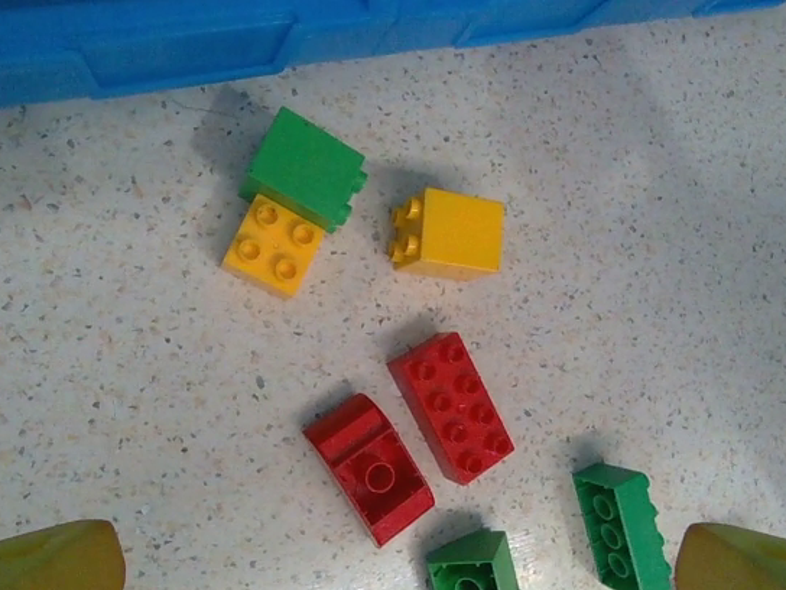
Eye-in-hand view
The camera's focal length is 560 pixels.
How far across, left or right, is the green lego located at 304,167 from the jaws in m? Positive means right.
-0.037
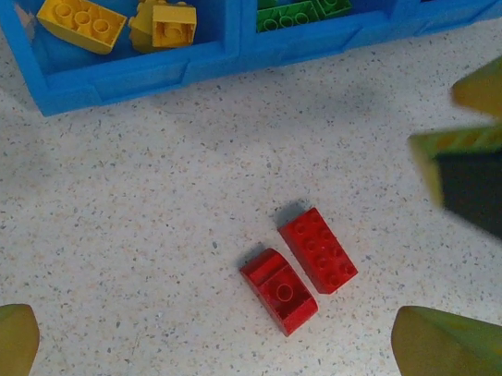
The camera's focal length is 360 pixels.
How far across, left or right, is the small green brick located at 295,14 from the jaws in m? Count right as positive.
0.075
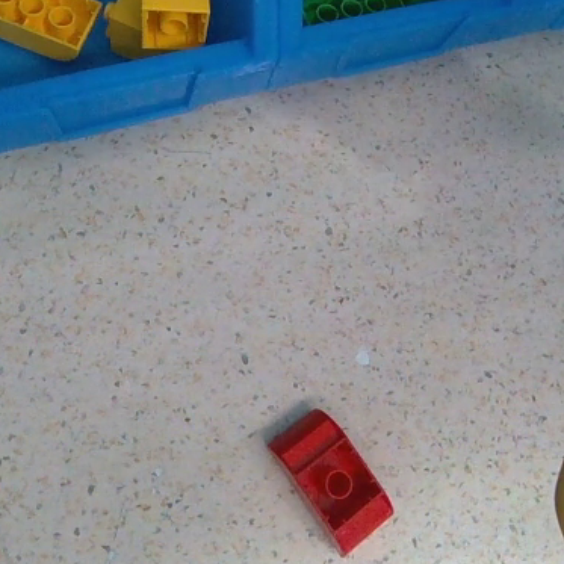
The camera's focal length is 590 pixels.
How far across, left or right, is the yellow brick located at 21,8 from the jaws in m? Positive means right.
-0.126
